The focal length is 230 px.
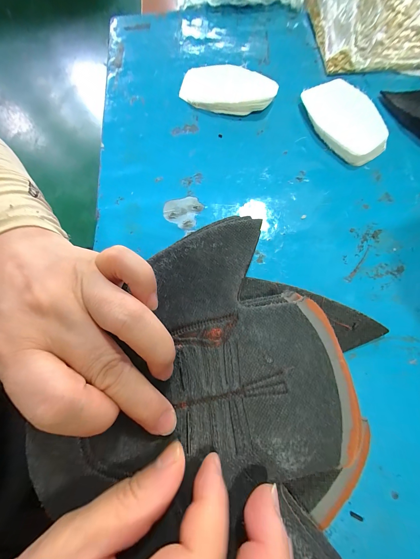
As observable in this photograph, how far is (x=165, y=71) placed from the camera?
0.278 metres

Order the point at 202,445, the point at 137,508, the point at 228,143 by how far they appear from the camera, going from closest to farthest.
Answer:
the point at 137,508, the point at 202,445, the point at 228,143

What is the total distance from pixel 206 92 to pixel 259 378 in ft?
1.082

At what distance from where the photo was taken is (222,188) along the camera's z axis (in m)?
0.224

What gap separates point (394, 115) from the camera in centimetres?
23.7

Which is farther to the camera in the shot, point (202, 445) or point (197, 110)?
point (197, 110)

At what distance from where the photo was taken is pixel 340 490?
147 mm

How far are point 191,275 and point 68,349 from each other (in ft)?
0.249

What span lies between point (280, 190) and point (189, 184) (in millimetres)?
87

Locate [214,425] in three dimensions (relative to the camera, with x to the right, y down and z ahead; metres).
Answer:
(0.003, 0.080, 0.128)

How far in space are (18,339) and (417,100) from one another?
0.376 metres

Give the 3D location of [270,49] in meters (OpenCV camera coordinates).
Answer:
(0.075, -0.284, 0.287)

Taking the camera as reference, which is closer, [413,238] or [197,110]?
[413,238]

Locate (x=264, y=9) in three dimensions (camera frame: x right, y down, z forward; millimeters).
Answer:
(75, -370, 319)

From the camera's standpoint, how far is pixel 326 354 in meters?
0.137

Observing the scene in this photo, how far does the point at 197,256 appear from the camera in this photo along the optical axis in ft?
0.493

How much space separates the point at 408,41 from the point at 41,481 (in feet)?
1.738

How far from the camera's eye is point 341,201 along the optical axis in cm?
21.2

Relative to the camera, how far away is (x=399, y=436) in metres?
0.154

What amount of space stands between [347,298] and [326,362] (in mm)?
72

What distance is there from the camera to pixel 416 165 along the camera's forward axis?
223 millimetres

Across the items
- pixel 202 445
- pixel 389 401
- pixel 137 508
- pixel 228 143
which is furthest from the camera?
pixel 228 143
